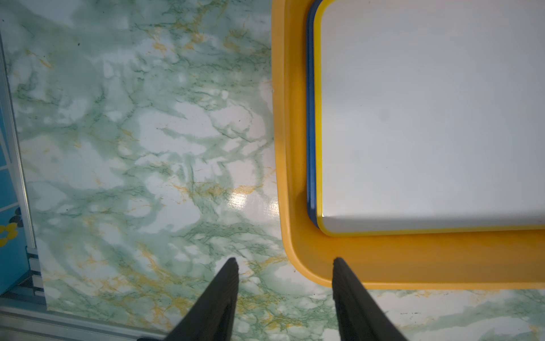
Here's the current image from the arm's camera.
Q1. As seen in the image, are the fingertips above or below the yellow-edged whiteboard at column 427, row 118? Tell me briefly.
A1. In the image, the fingertips are below the yellow-edged whiteboard at column 427, row 118.

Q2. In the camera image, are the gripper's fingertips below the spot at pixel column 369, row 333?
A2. No.

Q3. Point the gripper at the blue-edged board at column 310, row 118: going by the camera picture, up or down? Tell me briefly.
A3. Direction: up.

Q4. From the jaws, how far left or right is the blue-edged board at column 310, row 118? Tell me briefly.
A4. Close to 0.028 m right.

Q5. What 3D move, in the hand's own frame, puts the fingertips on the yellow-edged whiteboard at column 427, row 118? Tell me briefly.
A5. The yellow-edged whiteboard at column 427, row 118 is 0.132 m right, 0.041 m up and 0.108 m forward.

